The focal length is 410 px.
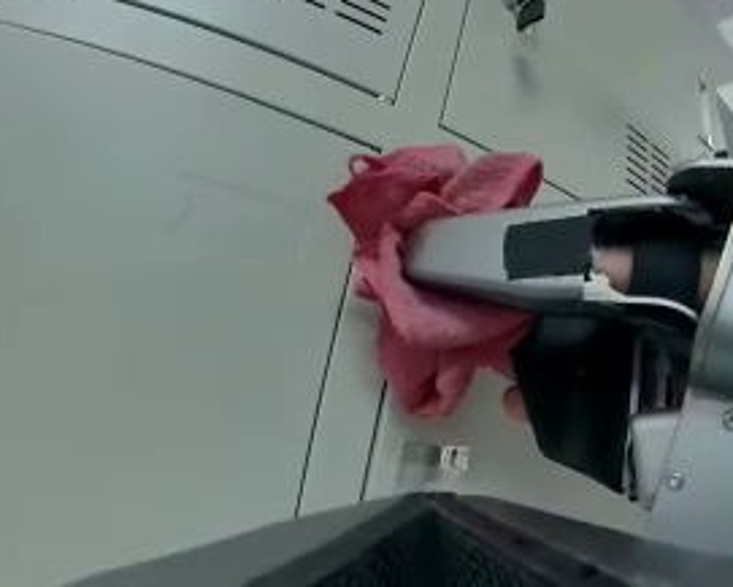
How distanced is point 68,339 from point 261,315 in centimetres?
8.4

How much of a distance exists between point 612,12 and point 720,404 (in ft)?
1.369

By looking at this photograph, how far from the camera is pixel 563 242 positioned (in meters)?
0.115

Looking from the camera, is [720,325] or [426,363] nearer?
[720,325]

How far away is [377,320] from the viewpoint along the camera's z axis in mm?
204

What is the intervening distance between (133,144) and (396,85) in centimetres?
14.2

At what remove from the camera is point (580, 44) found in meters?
0.287

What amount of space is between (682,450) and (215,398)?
17.5cm

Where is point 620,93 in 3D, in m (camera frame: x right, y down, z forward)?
(0.221, -0.181, 0.300)

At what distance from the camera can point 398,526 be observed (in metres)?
0.089

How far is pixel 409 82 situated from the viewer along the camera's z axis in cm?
22.4

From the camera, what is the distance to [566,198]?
26.0cm

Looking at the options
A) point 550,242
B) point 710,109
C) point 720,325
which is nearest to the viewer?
point 720,325

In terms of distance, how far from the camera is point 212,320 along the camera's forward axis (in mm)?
177

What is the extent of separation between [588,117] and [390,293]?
0.813ft

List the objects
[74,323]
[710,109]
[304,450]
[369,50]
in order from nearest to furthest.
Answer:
[74,323]
[304,450]
[369,50]
[710,109]

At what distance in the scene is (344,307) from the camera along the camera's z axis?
7.84 inches

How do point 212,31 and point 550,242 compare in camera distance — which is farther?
point 212,31

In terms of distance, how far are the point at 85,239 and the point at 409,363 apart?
0.492 feet

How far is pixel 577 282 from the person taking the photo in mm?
109

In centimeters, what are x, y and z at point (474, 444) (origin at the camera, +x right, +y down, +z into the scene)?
(6.0, 8.6, 21.7)

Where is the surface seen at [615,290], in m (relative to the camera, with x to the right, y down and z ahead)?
(0.073, -0.001, 0.107)

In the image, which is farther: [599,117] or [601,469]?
[599,117]
